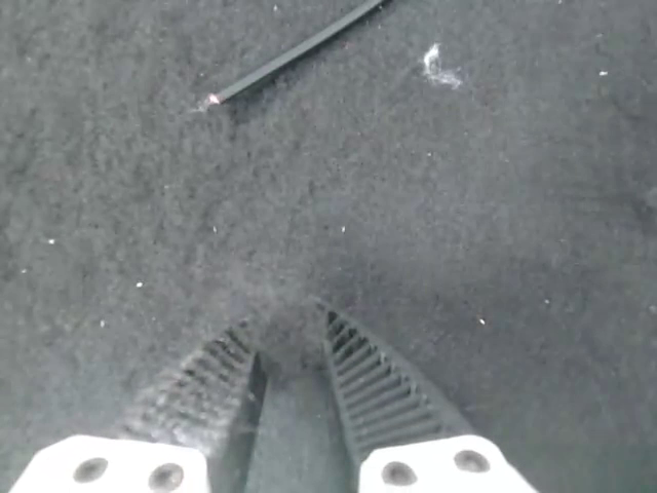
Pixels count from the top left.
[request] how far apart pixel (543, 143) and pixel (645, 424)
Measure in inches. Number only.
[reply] 3.4
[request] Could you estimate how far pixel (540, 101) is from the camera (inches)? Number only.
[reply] 5.4
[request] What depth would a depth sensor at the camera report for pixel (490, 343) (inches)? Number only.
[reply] 5.3
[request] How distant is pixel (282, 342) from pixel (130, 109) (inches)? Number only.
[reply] 3.2
